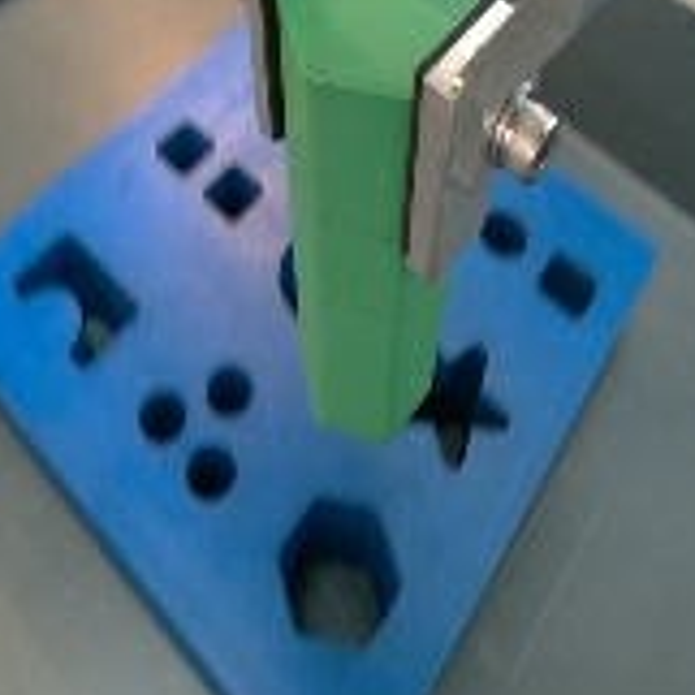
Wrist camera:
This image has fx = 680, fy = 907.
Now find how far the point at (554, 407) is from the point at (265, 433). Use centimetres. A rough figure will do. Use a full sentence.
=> The 3D distance between the point at (265, 433) and the point at (554, 407) comes to 11 cm.
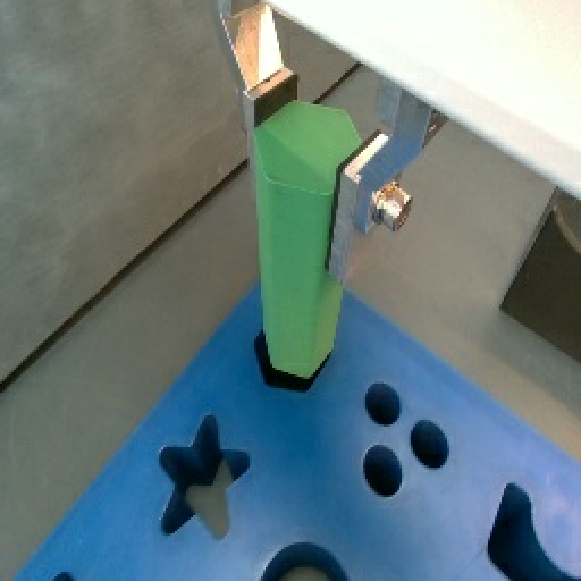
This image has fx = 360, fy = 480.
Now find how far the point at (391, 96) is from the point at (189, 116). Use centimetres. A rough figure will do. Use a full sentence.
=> The 3D distance between the point at (189, 116) and the point at (391, 96) comes to 28 cm.
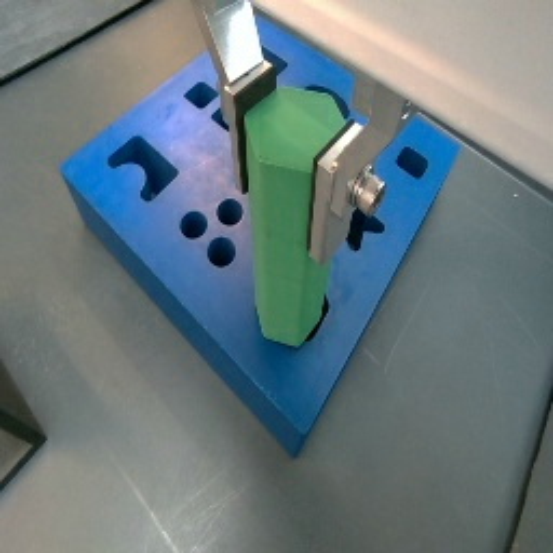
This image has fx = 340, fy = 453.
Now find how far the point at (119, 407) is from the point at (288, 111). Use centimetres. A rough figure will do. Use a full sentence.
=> The 3D distance between the point at (288, 111) and the point at (119, 407) comes to 19 cm.
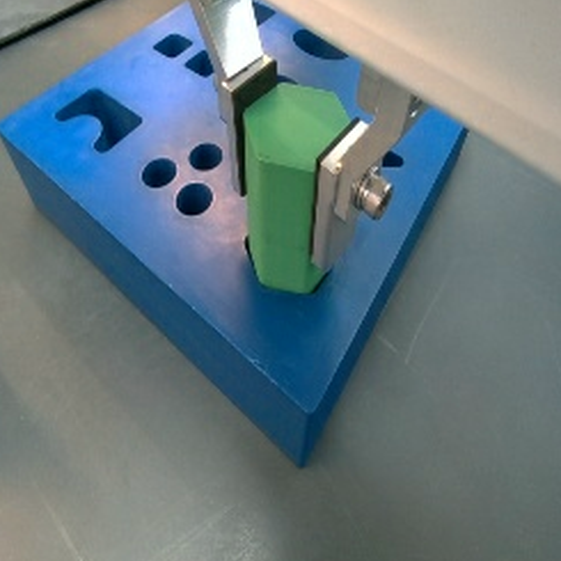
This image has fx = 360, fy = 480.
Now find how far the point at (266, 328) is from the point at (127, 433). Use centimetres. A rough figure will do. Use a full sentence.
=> The 3D distance between the point at (127, 433) and the point at (266, 328) comes to 9 cm.
